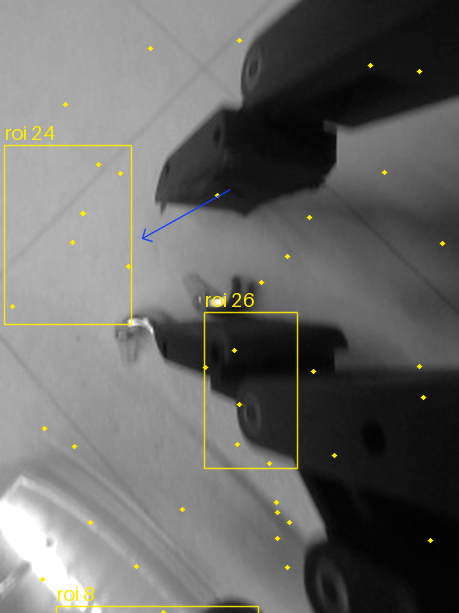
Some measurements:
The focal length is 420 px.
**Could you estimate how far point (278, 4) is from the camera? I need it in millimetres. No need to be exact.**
108 millimetres

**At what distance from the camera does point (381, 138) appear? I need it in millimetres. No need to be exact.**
104 millimetres

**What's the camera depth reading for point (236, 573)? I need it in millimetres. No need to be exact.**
108 millimetres

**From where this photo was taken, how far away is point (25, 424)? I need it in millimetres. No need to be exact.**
116 millimetres

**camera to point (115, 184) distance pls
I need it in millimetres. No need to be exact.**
113 millimetres

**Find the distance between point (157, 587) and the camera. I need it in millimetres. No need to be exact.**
110 millimetres

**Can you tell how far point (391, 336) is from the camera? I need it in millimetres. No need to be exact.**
104 millimetres

